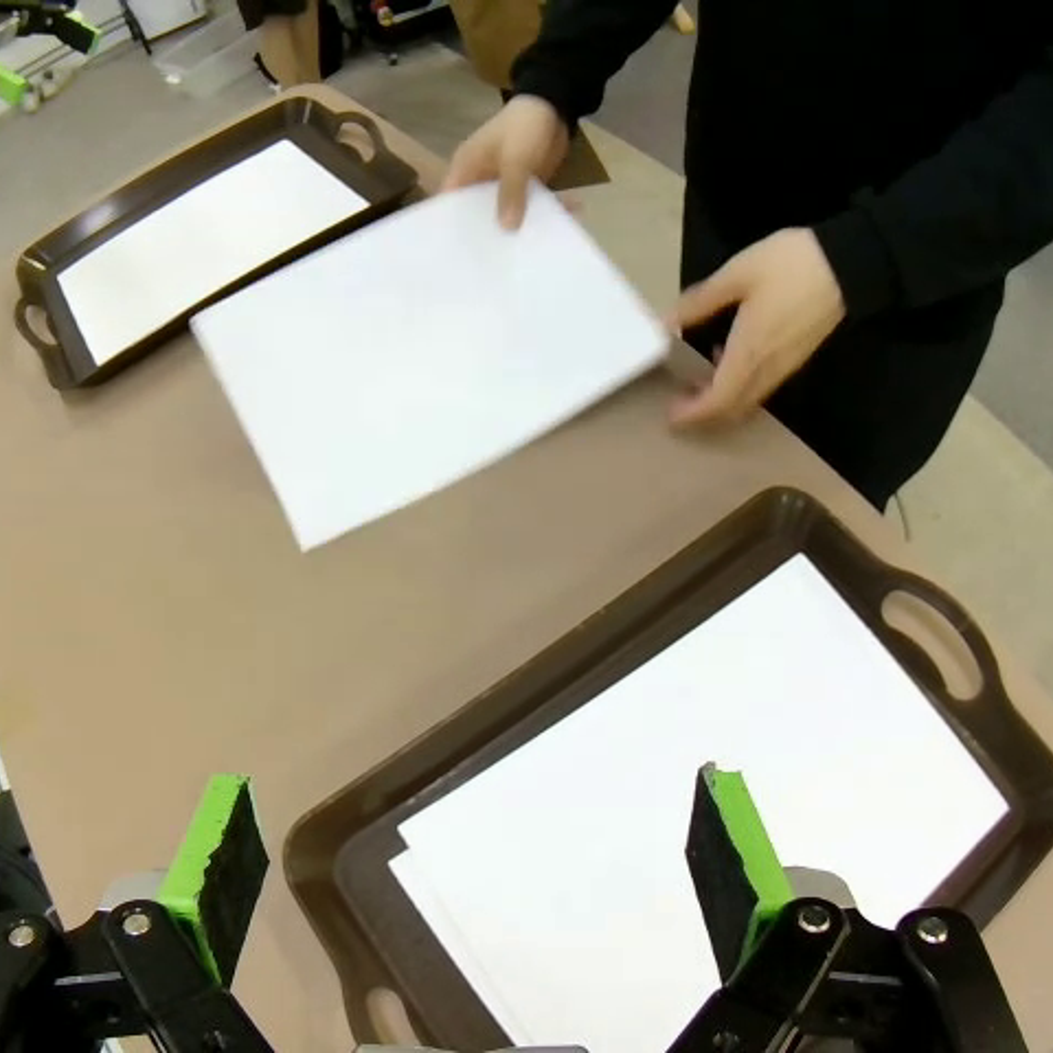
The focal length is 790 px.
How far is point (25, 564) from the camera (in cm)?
57.0
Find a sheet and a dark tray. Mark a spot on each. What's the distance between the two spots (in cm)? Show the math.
Sheet: at (411, 352), depth ~ 56.0 cm
Dark tray: at (343, 845), depth ~ 42.8 cm
Gap across the image ~ 31.4 cm
Depth gap = 56.0 - 42.8 = 13.2 cm
Straight-line distance = sqrt(gap across the image**2 + depth gap**2) = sqrt(31.4**2 + 13.2**2) = 34.1 cm
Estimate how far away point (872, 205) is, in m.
0.41
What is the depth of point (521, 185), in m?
0.55
